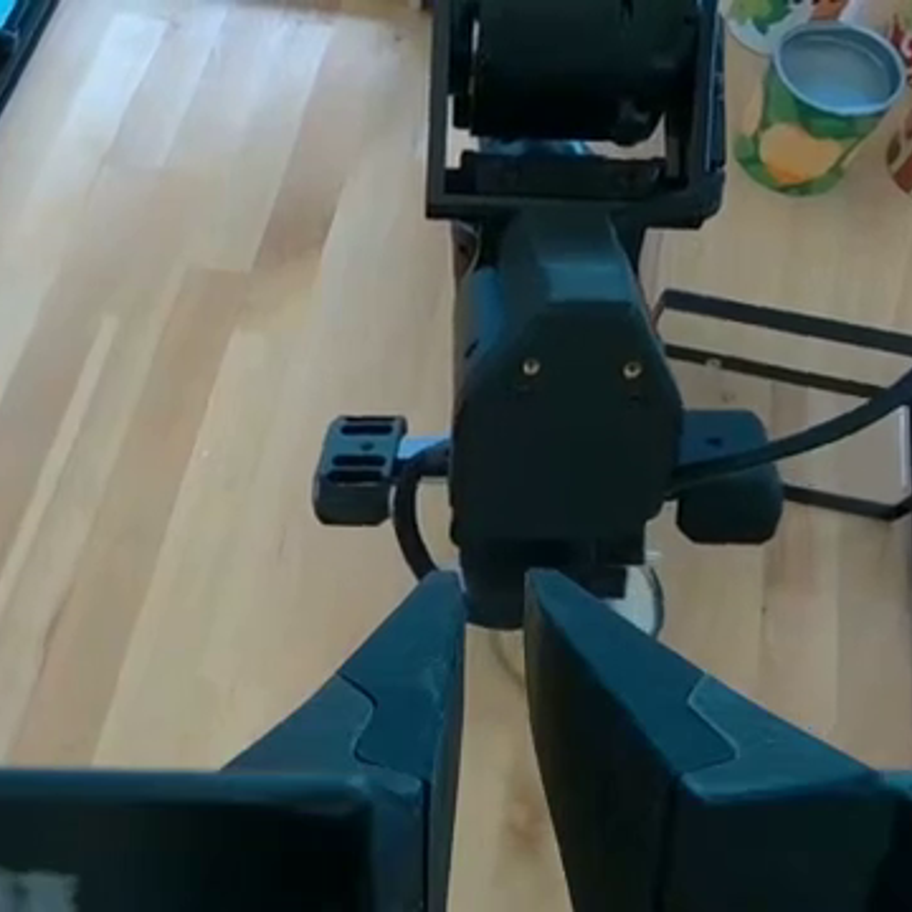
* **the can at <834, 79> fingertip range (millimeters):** 422
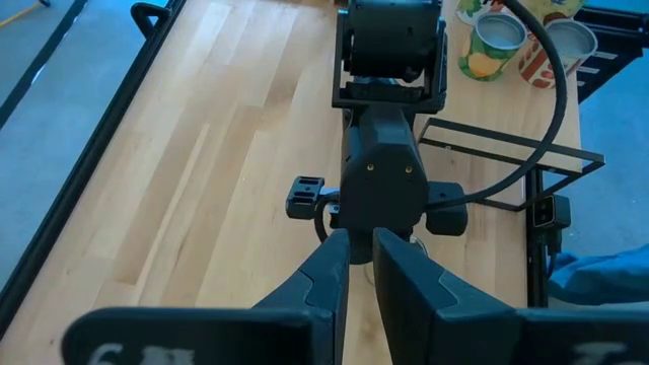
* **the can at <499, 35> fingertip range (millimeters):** 422
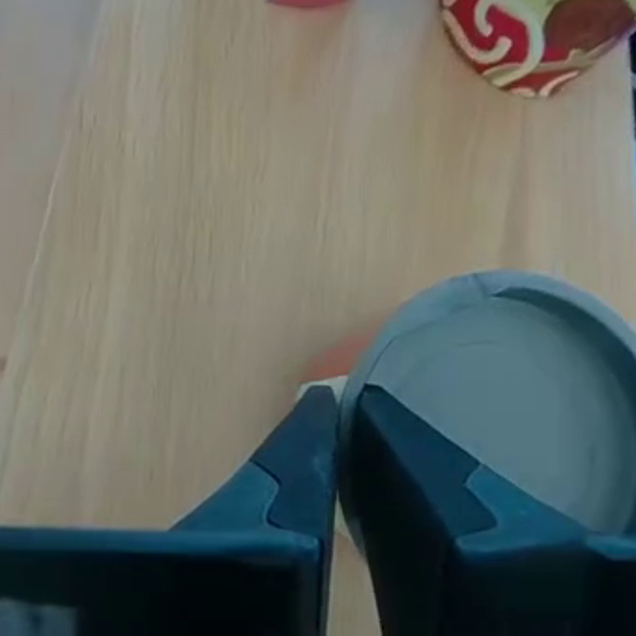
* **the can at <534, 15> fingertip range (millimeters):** 150
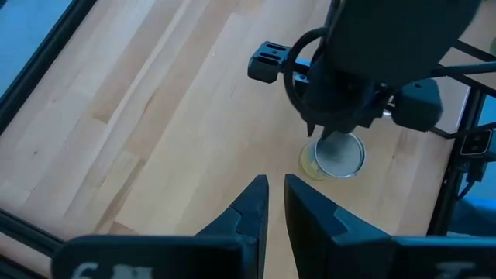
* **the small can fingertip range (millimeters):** 257
